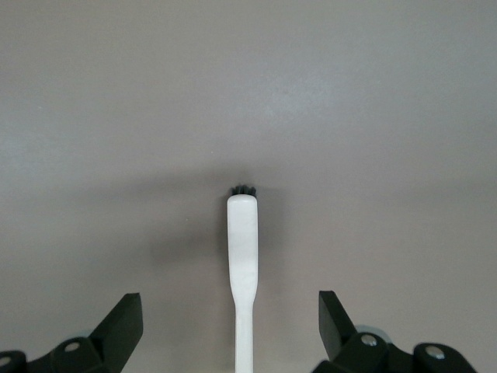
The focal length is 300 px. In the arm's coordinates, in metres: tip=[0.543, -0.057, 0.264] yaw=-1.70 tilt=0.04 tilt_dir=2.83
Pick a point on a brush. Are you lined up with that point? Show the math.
Brush: pixel (242, 203)
Where the gripper would land: (241, 209)
Error right in the picture: about 0.002 m
Error up in the picture: about 0.007 m
Picture right, in the arm's axes = (cos(yaw), sin(yaw)) = (cos(-1.70), sin(-1.70)) = (-0.129, -0.992)
Picture up, in the arm's axes = (-sin(yaw), cos(yaw)) = (0.992, -0.129)
Move = error right * picture right + error up * picture up = 0.002 * (-0.129, -0.992) + 0.007 * (0.992, -0.129) = (0.007, -0.003) m
Target = tip + move = (0.543, -0.057) + (0.007, -0.003) = (0.550, -0.060) m
Length of the move = sqrt(0.007^2 + (-0.003)^2) = 0.008 m
Lined up (within 0.02 m)? 0.008 < 0.02, so yes
